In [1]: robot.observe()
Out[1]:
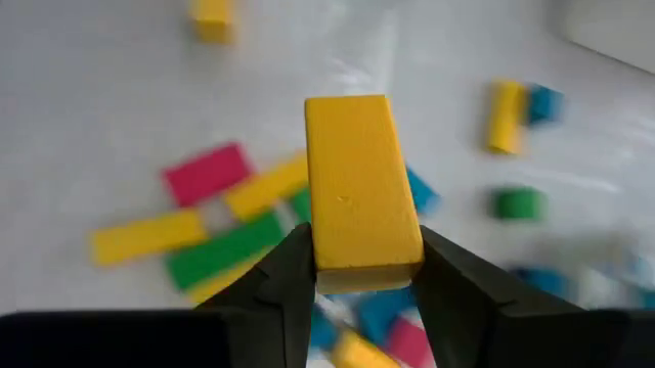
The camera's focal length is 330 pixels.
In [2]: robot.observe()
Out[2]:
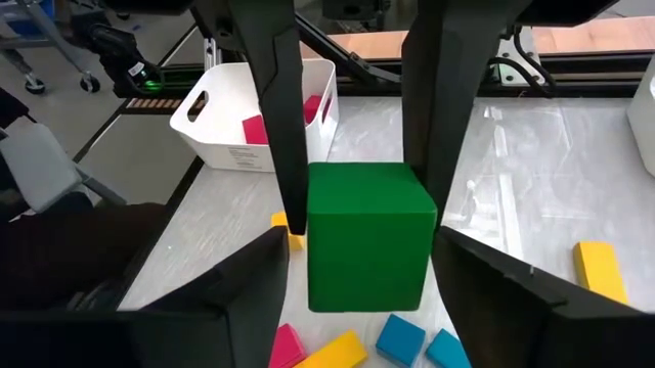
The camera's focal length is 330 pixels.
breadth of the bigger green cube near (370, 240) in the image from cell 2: 3cm
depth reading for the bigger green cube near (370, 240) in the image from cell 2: 8cm
